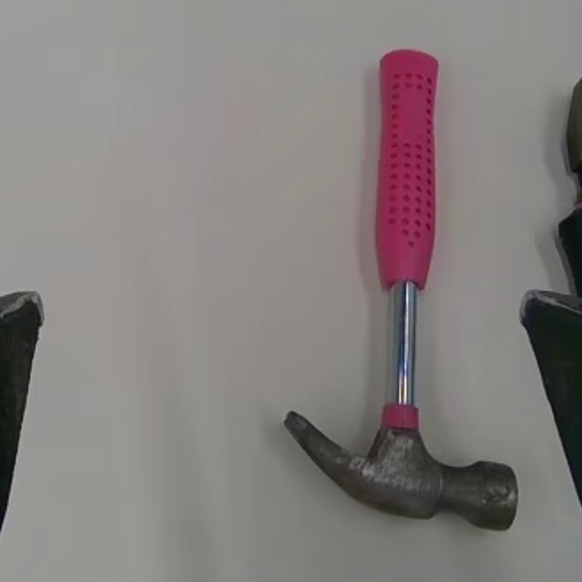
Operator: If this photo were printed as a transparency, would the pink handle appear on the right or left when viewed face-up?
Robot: Right.
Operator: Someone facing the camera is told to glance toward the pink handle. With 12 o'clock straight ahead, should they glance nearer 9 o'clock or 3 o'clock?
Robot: 9 o'clock.
